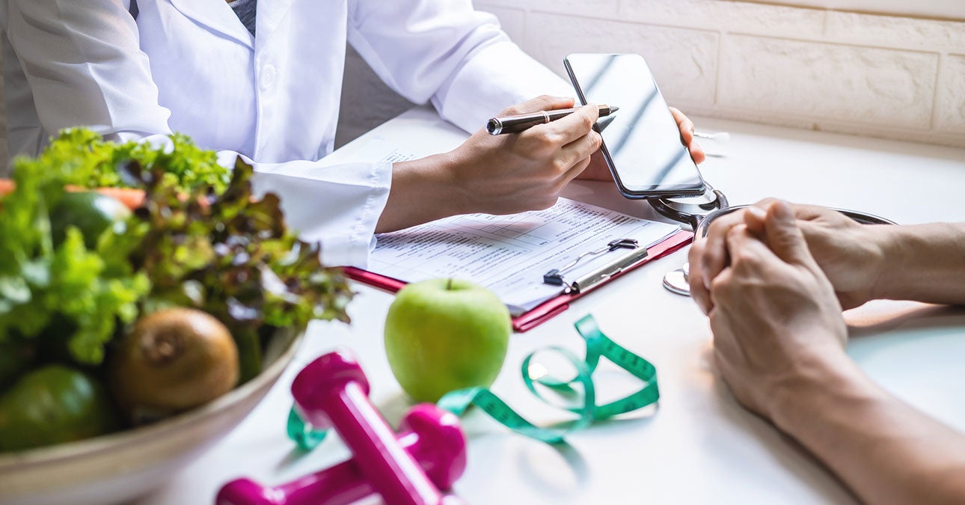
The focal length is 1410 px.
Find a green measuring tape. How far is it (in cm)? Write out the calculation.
Pixel: (548, 381)
Opposite edges: (290, 437), (655, 369)
Size in pixels = sqrt((655 - 290)**2 + (437 - 369)**2) = 371 px
True size ~ 23.1 cm
Distance from the camera = focal length * true size / size in pixels = 1410 * 23.1 / 371 = 87.8 cm
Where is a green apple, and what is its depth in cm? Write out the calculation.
Pixel: (446, 337)
Opposite edges: (389, 360), (509, 311)
Size in pixels = sqrt((509 - 389)**2 + (360 - 311)**2) = 130 px
True size ~ 8.0 cm
Distance from the camera = focal length * true size / size in pixels = 1410 * 8.0 / 130 = 86.8 cm
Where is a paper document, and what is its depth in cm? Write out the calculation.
Pixel: (505, 243)
Opposite edges: (378, 235), (675, 232)
Size in pixels = sqrt((675 - 378)**2 + (235 - 232)**2) = 297 px
True size ~ 23.6 cm
Distance from the camera = focal length * true size / size in pixels = 1410 * 23.6 / 297 = 112.0 cm
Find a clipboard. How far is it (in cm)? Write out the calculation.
Pixel: (564, 296)
Opposite edges: (349, 276), (691, 239)
Size in pixels = sqrt((691 - 349)**2 + (276 - 239)**2) = 344 px
True size ~ 25.5 cm
Distance from the camera = focal length * true size / size in pixels = 1410 * 25.5 / 344 = 104.5 cm
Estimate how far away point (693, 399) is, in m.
0.904
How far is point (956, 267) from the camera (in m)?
0.999
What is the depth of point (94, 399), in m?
0.729
